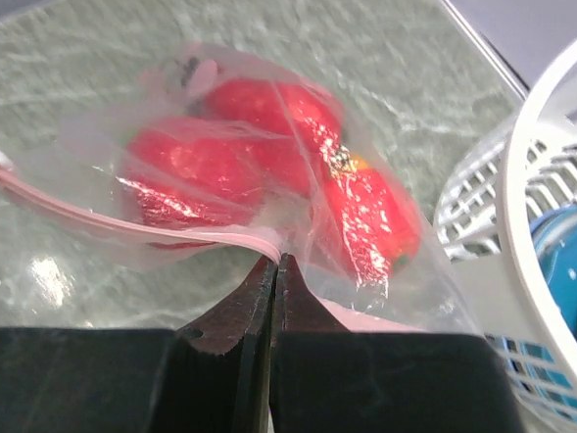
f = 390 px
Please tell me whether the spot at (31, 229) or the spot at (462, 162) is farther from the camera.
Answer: The spot at (462, 162)
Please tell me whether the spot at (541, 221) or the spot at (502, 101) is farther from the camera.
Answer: The spot at (502, 101)
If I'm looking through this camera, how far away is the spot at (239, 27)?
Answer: 44 centimeters
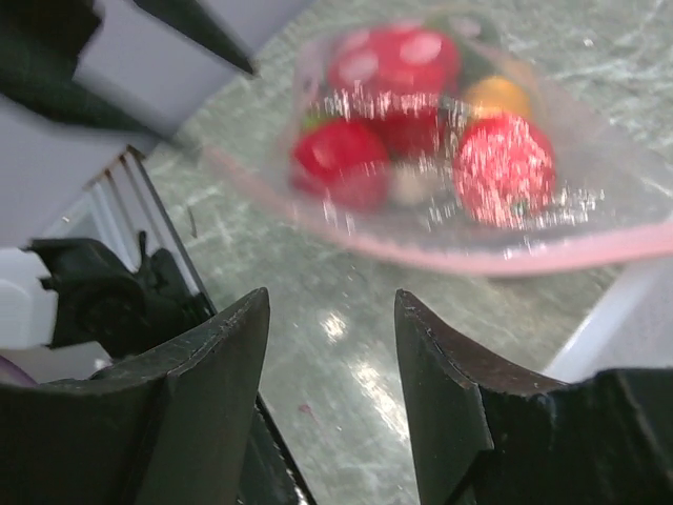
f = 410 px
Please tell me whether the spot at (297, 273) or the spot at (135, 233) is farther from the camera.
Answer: The spot at (135, 233)
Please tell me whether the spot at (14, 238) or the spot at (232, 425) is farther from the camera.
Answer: The spot at (14, 238)
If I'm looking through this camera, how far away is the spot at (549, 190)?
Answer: 25 centimeters
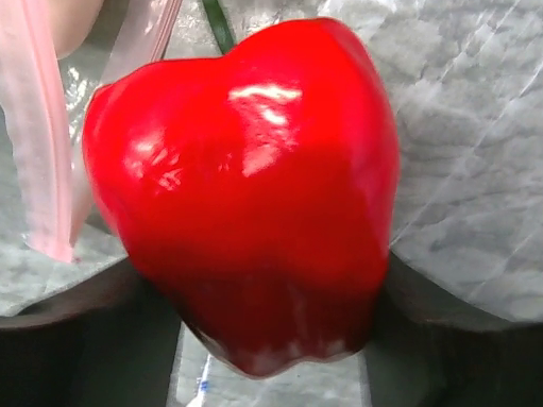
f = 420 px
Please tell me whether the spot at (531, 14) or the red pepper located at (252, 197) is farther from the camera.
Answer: The spot at (531, 14)
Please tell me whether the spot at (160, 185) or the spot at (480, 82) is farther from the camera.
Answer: The spot at (480, 82)
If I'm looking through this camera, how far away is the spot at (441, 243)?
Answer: 15 centimeters
